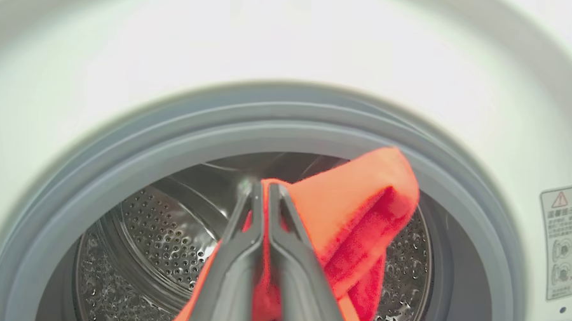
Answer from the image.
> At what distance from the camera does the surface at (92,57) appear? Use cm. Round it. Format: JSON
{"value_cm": 12}
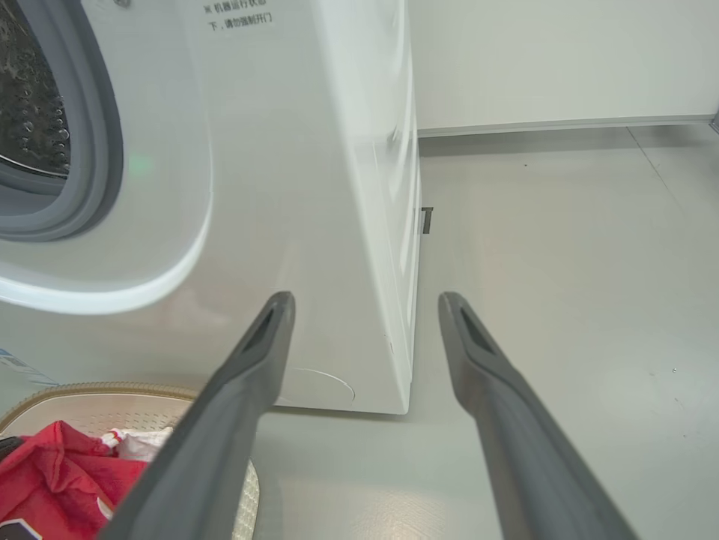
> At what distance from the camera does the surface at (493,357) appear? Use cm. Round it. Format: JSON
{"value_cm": 9}
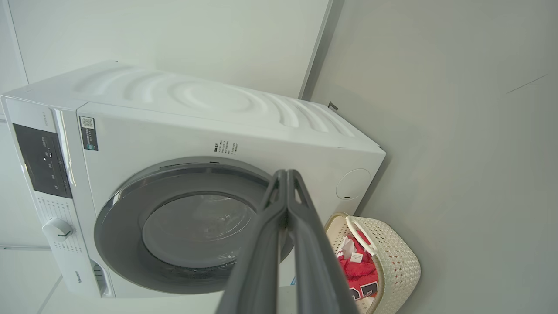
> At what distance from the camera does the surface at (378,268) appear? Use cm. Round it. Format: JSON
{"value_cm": 42}
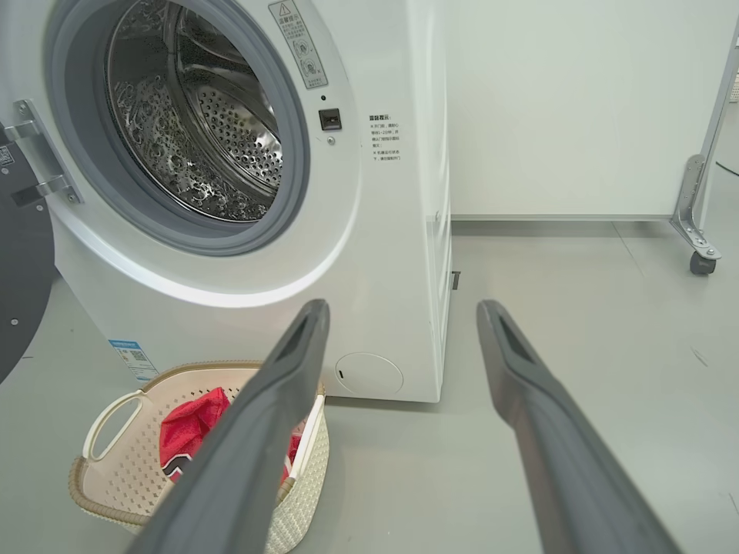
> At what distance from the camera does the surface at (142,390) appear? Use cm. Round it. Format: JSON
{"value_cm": 53}
